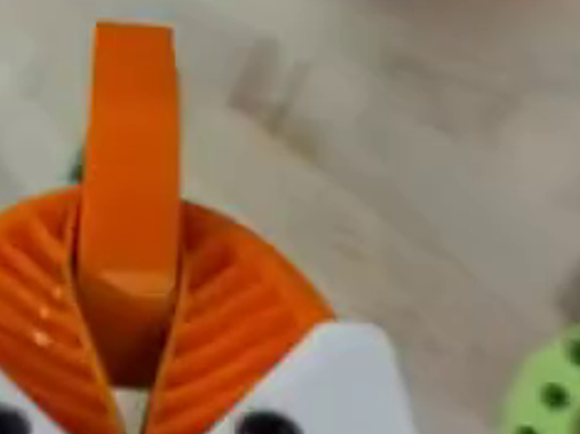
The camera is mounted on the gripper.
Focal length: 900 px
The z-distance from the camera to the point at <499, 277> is 413 millimeters.
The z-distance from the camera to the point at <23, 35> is 721 millimeters.
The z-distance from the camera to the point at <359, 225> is 464 millimeters.
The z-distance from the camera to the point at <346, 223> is 469 millimeters.
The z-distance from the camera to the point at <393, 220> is 452 millimeters.
